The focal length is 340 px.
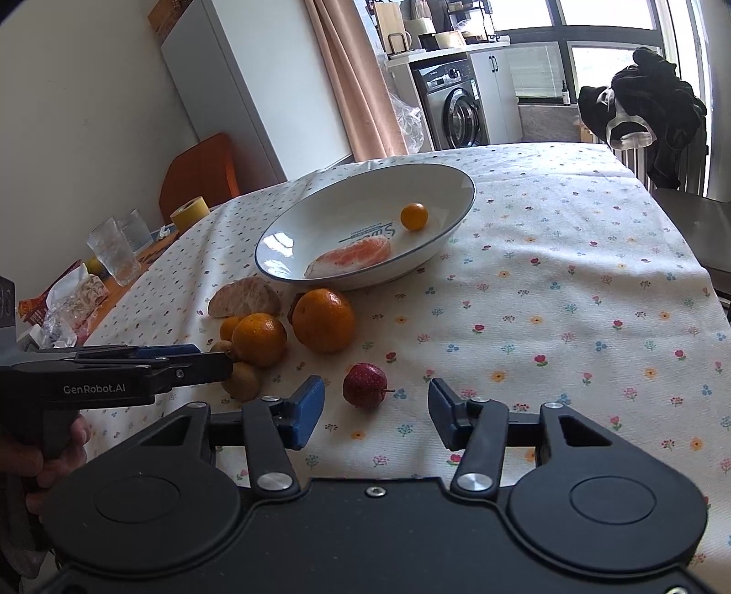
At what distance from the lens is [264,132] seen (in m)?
0.982

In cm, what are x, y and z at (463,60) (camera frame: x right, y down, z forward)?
(52.1, -143.0, 160.0)

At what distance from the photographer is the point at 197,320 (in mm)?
306

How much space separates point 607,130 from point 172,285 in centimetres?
121.7

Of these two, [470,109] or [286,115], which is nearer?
[286,115]

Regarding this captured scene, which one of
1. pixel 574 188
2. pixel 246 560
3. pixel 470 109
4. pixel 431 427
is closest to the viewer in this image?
pixel 246 560

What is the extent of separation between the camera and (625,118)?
2.376 feet

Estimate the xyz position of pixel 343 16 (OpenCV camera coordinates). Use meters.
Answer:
(-0.119, -1.089, 0.957)

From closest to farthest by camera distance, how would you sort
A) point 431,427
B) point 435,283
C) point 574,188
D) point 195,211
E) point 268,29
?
point 431,427, point 435,283, point 574,188, point 195,211, point 268,29

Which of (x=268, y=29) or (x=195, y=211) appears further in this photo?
(x=268, y=29)

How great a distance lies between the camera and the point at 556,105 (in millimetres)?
2031

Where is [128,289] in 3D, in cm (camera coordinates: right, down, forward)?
(-45.6, -2.4, 50.9)

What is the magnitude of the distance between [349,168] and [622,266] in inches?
18.08

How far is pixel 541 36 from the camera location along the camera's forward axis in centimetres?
174.7

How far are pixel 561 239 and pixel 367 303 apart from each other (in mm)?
162

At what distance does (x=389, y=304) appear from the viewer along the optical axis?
0.810 ft

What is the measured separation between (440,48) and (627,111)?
124.8 cm

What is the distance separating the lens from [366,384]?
6.82 inches

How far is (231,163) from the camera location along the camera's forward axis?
1079 mm

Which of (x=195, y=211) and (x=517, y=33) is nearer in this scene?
(x=195, y=211)

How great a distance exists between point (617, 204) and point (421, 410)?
0.265 meters

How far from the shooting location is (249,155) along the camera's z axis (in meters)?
1.088

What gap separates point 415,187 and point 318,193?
11.2 cm
